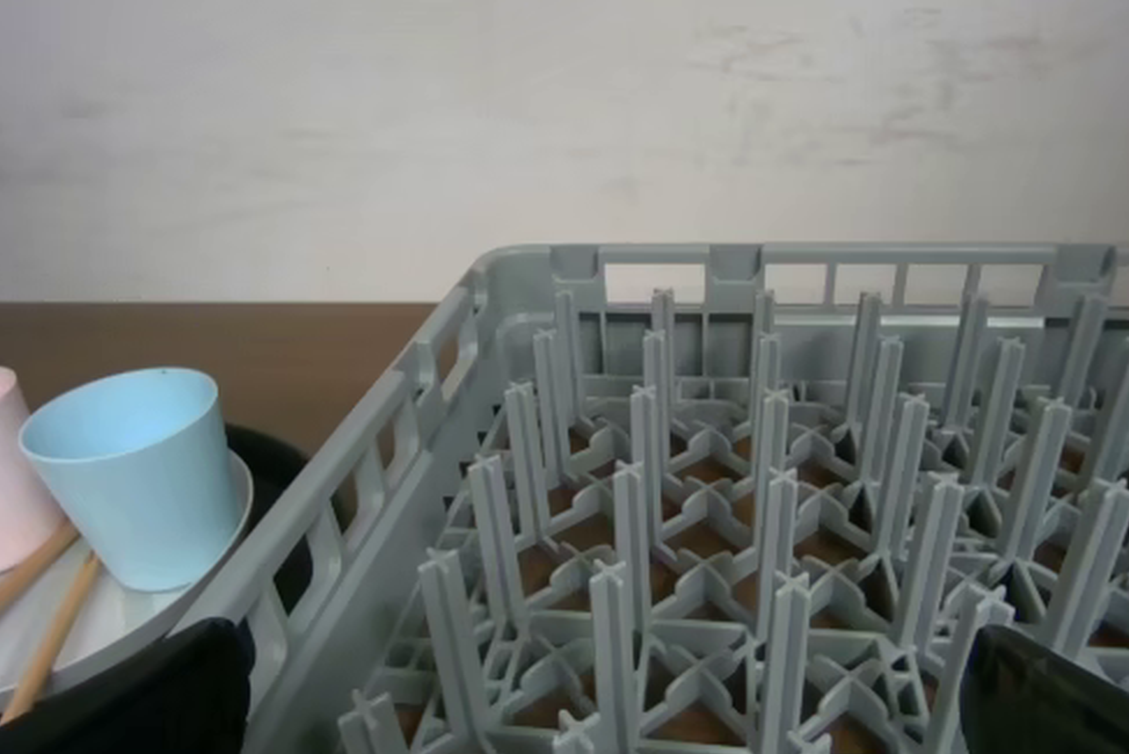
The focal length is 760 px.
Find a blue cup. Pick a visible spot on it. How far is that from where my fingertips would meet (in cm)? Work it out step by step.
Where the fingertips would meet: at (599, 661), depth ≈ 9.5 cm
Blue cup: at (147, 481), depth ≈ 30.8 cm
Ahead = object depth − fingertip depth = 30.8 − 9.5 = 21.3 cm
Right of the fingertips ≈ -18.7 cm
Down from the fingertips ≈ 0.5 cm
Total distance = √(ahead² + right² + down²) = √(21.3² + (-18.7)² + 0.5²) = 28.3 cm
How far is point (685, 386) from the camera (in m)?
0.461
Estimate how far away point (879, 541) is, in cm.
32.3
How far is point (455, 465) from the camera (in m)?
0.375
